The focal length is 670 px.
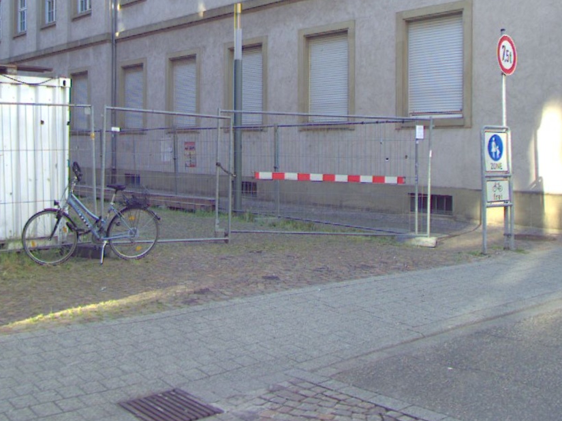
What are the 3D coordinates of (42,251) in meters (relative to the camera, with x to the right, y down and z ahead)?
(-3.21, 0.55, 8.74)

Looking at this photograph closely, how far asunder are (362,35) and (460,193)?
4.00 meters

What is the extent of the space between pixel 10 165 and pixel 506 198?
284 inches

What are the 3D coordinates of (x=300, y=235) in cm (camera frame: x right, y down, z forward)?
(27, 37, 1089)

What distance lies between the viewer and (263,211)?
1439 cm

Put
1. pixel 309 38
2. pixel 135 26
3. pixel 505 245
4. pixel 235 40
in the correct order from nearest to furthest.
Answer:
pixel 505 245 < pixel 309 38 < pixel 235 40 < pixel 135 26

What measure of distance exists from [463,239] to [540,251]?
1.25 meters

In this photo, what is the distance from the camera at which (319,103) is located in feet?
53.9

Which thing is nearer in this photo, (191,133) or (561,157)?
(561,157)

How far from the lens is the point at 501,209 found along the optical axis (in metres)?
13.4

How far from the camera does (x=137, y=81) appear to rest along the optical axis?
2178 centimetres

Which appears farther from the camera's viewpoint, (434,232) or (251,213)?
(251,213)

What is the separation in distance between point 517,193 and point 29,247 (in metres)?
8.77

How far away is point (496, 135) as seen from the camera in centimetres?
1064

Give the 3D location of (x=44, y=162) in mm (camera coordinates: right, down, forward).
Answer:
(-3250, -618, 8835)

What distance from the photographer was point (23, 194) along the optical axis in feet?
28.2

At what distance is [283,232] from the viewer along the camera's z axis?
11236mm

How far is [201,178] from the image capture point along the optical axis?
1934 centimetres

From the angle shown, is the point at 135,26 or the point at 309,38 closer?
the point at 309,38

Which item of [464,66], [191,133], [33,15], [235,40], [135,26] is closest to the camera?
[464,66]

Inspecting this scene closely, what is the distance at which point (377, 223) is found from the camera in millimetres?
13109

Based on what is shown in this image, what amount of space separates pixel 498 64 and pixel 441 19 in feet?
12.1

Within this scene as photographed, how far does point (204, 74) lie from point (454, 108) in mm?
7631
